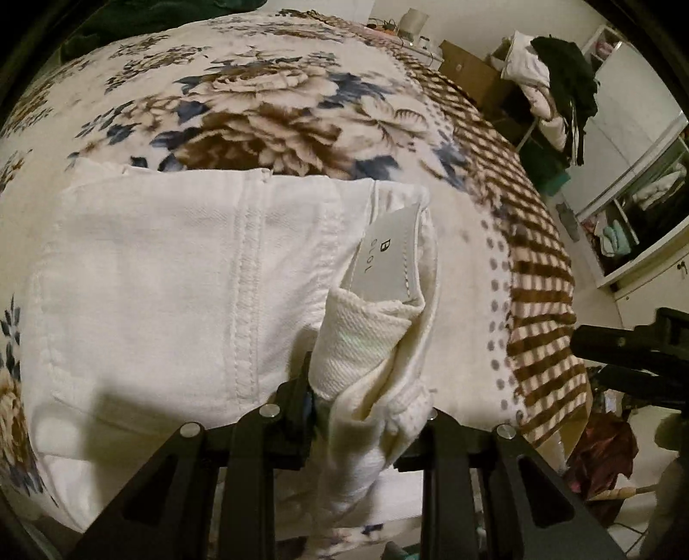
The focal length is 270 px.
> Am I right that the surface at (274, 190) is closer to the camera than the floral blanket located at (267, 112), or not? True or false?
True.
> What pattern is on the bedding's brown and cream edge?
It has a checkered, striped pattern.
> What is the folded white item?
It is a folded white garment, likely a pair of trousers.
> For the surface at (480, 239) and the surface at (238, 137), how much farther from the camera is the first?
~1.4 inches.
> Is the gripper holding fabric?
Yes, it is.
